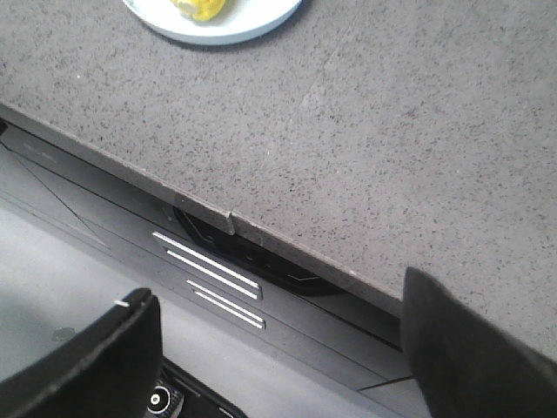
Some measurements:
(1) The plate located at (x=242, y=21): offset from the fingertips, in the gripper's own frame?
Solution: left 3.5 cm, up 8.4 cm and forward 31.6 cm
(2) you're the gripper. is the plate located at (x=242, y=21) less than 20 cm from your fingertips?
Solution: no
